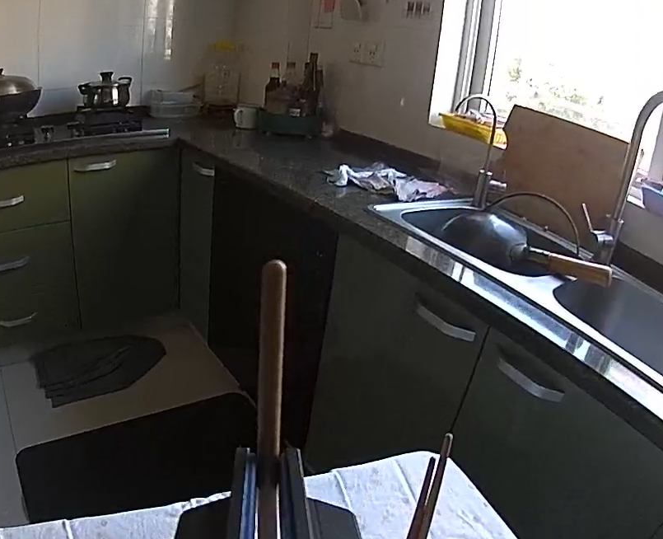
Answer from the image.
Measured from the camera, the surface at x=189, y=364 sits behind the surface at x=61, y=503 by 68.0 centimetres.
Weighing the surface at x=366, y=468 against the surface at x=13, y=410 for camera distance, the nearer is the surface at x=366, y=468.
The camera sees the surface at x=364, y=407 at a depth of 108.7 centimetres.
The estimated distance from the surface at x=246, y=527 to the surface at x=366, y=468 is 47.1 centimetres.
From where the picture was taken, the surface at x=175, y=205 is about 179.4 centimetres away.
